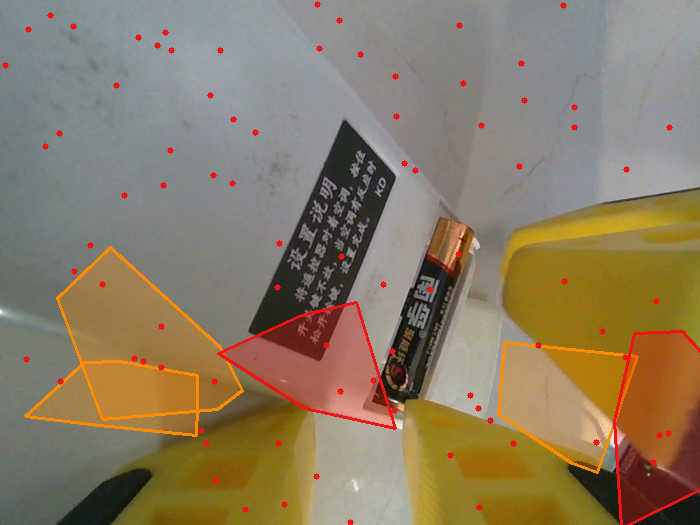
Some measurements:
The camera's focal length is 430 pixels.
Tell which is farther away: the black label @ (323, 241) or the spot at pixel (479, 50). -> the spot at pixel (479, 50)
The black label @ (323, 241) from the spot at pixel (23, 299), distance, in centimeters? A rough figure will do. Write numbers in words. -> four centimetres
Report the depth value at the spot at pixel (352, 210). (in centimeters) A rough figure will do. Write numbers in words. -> seven centimetres
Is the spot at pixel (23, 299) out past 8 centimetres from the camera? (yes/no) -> no
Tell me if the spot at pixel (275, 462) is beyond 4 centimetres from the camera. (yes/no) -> yes
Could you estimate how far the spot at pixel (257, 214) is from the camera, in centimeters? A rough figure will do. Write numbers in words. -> six centimetres
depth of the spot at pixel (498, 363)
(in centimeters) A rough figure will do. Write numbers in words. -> sixteen centimetres
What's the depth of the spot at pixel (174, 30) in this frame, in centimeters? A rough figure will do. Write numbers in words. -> five centimetres
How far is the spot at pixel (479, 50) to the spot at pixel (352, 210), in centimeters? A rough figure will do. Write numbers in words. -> nine centimetres
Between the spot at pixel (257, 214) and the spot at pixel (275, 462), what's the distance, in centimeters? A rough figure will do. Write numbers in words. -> four centimetres
